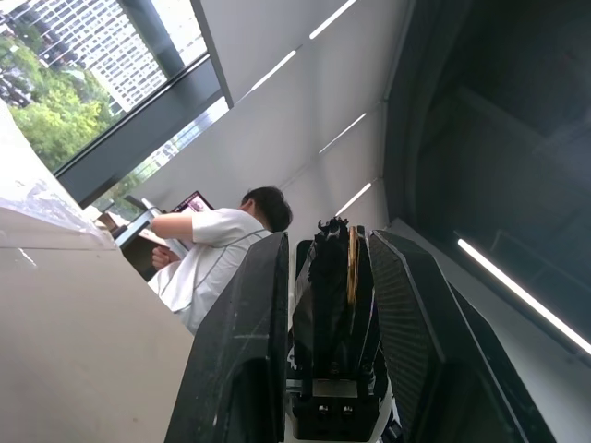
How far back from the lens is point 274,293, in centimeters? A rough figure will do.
7

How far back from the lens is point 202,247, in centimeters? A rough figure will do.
121

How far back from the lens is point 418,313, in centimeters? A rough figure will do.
7

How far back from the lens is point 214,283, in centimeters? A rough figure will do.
114

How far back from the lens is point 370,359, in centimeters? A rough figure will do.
11

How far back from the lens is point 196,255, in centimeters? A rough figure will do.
120

